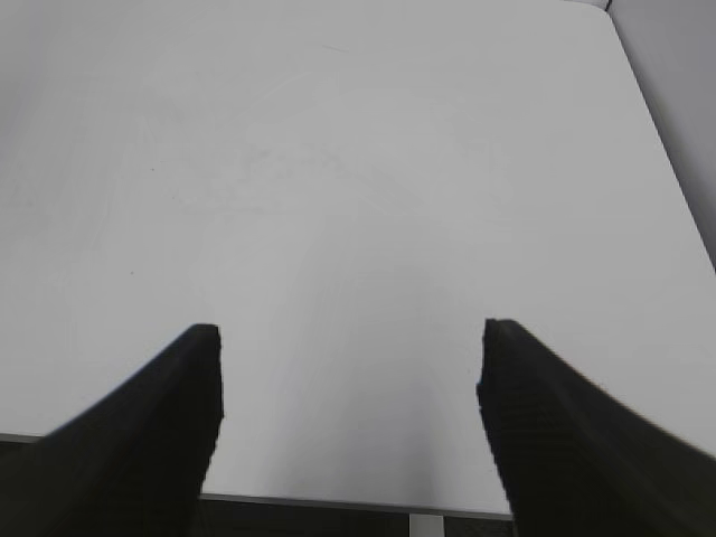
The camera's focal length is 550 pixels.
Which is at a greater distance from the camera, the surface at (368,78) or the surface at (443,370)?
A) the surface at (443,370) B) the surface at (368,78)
B
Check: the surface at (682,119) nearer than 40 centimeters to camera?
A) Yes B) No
B
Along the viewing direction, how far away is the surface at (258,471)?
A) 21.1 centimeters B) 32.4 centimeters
B
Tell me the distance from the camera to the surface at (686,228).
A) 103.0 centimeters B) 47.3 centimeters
B
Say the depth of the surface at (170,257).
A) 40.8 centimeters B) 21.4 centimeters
A
